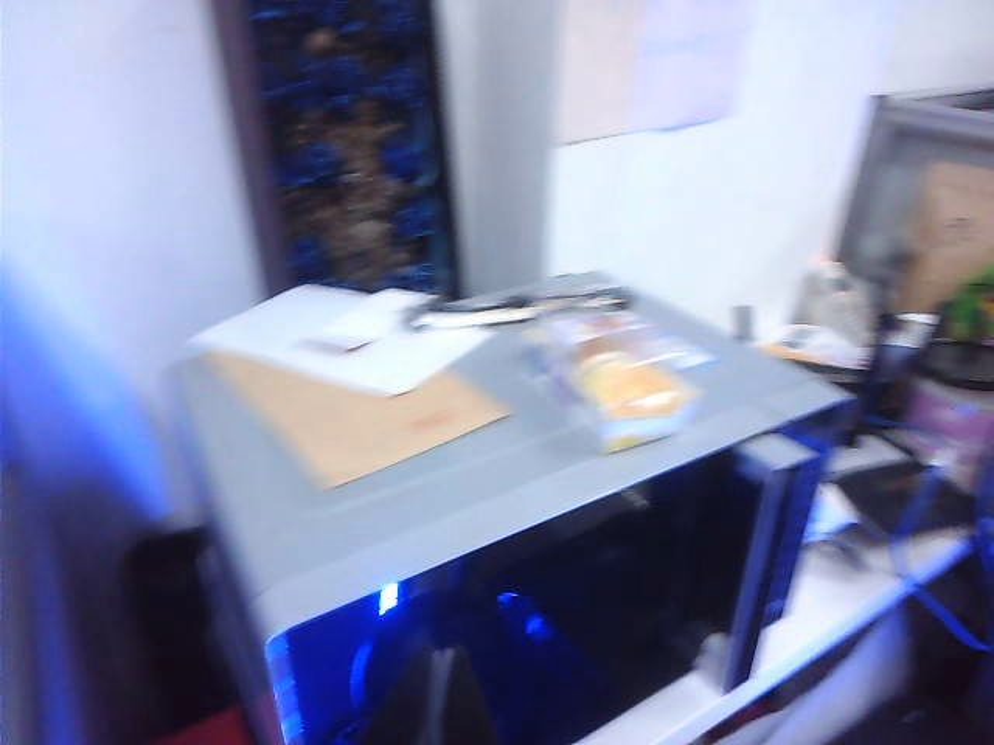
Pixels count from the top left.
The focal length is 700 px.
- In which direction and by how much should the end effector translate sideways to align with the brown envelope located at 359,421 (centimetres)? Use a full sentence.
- The lateral move that lines the hand up with the brown envelope located at 359,421 is 10.1 centimetres to the left.
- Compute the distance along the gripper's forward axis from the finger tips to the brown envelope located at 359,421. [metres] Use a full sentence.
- In the gripper's forward direction, the gap from the tips to the brown envelope located at 359,421 measures 0.355 metres.
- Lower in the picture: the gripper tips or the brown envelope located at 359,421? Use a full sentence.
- The gripper tips are lower in the picture.
